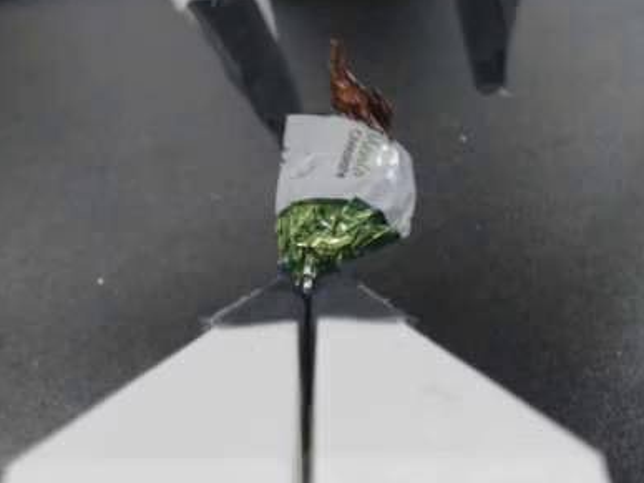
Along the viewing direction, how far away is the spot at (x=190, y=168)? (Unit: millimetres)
About 498 millimetres.
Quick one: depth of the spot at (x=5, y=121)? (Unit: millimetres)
About 542 millimetres.
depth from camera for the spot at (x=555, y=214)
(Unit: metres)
About 0.442 metres.
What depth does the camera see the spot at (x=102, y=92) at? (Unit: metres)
About 0.540 metres.
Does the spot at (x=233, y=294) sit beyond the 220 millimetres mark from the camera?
Yes.
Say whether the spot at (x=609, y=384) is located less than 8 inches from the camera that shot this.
No.
